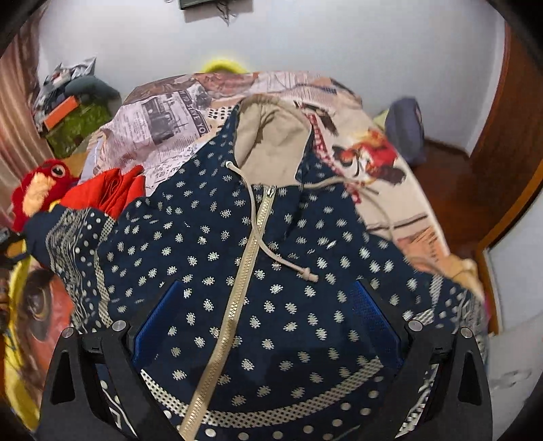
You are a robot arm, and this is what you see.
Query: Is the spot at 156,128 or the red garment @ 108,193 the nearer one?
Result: the red garment @ 108,193
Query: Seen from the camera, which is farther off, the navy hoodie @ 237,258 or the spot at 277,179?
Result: the spot at 277,179
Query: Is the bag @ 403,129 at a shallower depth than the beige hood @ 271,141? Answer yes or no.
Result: no
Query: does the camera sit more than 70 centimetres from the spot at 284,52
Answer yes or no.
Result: yes
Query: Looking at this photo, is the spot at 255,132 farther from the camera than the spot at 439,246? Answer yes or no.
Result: yes
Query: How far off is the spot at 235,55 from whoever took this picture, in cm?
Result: around 95.2 centimetres
